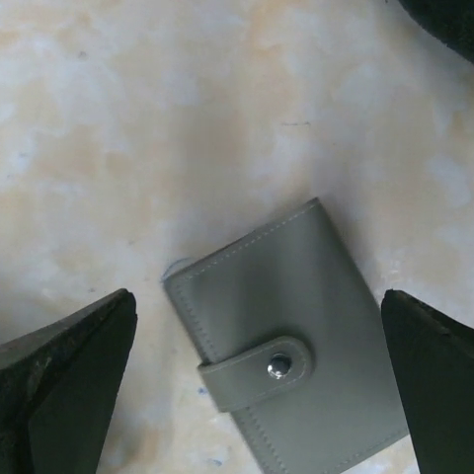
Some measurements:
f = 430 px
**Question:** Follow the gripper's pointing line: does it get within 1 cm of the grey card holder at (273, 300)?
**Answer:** No.

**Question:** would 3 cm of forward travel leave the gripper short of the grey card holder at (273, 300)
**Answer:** No.

